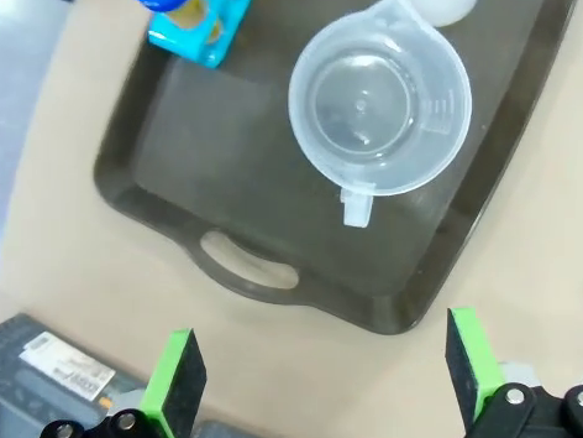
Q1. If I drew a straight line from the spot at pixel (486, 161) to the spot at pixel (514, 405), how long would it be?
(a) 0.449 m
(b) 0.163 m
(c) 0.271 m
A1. (c) 0.271 m

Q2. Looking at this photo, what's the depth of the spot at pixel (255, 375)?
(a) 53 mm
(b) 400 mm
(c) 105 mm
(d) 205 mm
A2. (b) 400 mm

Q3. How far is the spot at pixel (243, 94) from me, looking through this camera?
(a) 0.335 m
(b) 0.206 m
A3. (a) 0.335 m

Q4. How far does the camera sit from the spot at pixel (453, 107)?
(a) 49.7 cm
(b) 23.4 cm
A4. (b) 23.4 cm

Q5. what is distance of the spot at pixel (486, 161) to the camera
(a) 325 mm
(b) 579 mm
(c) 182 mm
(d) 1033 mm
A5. (a) 325 mm

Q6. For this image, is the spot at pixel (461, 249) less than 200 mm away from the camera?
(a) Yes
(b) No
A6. (b) No

